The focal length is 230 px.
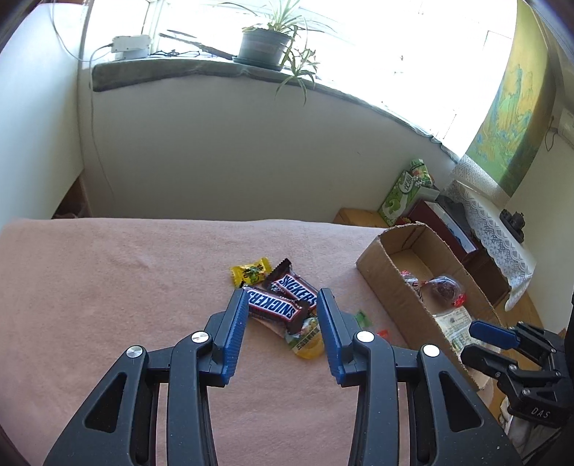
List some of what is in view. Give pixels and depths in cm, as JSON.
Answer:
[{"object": "yellow candy", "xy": [250, 271], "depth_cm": 24.9}, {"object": "pink cloth", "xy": [103, 304], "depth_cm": 16.4}, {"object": "yellow-green packet", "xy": [307, 339], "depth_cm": 20.2}, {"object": "potted plant", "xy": [265, 44], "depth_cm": 42.0}]

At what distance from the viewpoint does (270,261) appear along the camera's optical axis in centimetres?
27.8

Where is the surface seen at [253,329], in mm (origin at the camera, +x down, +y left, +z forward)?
(96, 33, 208)

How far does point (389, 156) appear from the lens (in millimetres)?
777

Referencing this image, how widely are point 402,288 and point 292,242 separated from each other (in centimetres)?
15.9

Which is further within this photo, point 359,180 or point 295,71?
point 359,180

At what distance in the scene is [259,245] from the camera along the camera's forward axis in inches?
11.45

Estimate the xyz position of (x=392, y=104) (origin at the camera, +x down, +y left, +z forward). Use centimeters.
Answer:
(-98.9, -81.3, 138.3)

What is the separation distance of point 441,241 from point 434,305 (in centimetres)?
11.3

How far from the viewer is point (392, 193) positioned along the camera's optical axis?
913 mm

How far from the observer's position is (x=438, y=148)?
2.621 feet

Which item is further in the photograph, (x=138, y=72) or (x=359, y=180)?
(x=359, y=180)

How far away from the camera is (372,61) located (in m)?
1.105

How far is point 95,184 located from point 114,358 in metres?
0.644

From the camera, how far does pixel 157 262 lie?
0.225 m

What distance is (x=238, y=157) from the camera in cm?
62.8

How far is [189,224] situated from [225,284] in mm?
104
